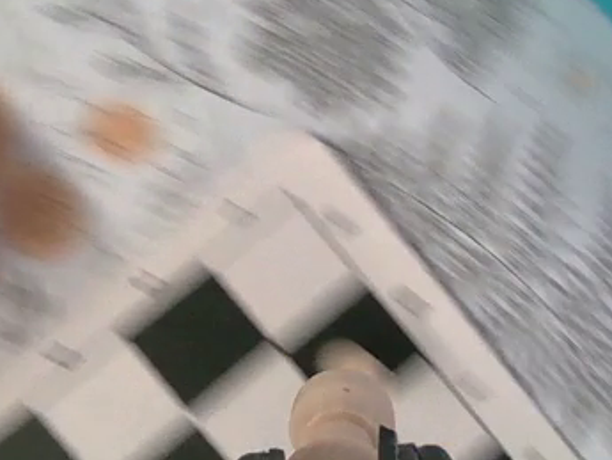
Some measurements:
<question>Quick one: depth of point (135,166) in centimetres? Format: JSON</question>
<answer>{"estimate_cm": 25.9}</answer>
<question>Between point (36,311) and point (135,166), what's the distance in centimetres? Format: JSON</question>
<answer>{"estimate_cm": 5.8}</answer>
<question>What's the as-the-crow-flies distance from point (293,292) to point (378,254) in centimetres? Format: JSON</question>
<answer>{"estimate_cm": 3.2}</answer>
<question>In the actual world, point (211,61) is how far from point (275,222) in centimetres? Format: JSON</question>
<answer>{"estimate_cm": 6.0}</answer>
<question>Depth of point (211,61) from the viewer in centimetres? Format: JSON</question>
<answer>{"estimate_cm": 26.2}</answer>
